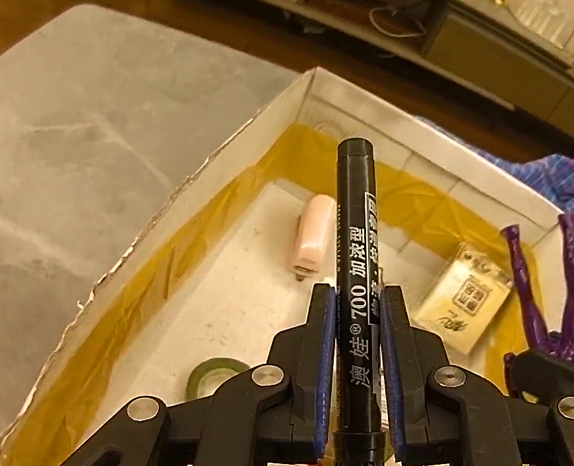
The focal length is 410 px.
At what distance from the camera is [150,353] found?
0.240m

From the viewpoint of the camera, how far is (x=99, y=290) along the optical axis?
0.448ft

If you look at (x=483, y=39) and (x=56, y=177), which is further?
(x=483, y=39)

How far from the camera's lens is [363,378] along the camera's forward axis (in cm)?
11.1

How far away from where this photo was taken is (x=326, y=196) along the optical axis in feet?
0.989

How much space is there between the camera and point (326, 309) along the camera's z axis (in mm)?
109

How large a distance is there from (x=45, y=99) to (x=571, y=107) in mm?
1671

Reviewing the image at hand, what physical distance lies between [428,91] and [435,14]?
33.9cm

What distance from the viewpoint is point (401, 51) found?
1.324m

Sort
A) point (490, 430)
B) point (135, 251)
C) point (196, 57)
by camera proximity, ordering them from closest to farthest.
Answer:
point (490, 430)
point (135, 251)
point (196, 57)

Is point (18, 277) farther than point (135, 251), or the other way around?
point (18, 277)

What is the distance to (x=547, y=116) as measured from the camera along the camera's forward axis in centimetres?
132.0

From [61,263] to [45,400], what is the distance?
16.3cm

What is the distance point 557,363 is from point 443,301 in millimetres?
166

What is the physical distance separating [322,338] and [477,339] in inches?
9.44

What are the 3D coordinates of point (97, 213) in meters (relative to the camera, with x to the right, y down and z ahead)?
(-0.149, -0.012, 0.295)

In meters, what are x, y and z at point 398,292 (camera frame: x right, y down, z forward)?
(0.032, 0.018, 0.115)

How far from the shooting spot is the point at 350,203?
134 millimetres

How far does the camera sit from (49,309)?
0.240 m

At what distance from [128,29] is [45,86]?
0.154 meters

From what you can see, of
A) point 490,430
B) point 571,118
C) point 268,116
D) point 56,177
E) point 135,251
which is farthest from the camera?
point 571,118

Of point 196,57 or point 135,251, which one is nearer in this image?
point 135,251

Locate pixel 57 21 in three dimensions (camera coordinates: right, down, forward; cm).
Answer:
(-31.9, -26.3, 42.4)
